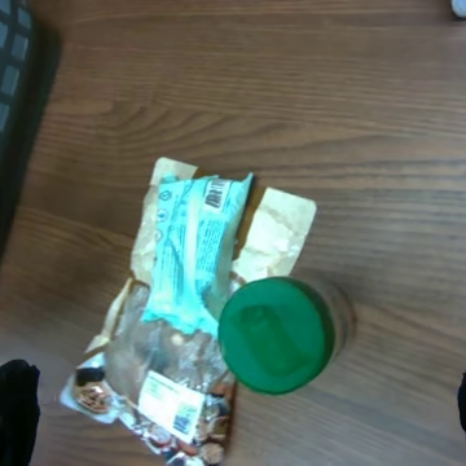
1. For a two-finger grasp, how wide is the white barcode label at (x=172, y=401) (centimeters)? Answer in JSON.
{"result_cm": 4.9}
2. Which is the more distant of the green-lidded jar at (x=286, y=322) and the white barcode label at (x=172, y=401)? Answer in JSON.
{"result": "white barcode label"}
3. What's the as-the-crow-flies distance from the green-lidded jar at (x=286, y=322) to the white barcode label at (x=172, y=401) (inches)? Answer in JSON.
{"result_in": 5.3}
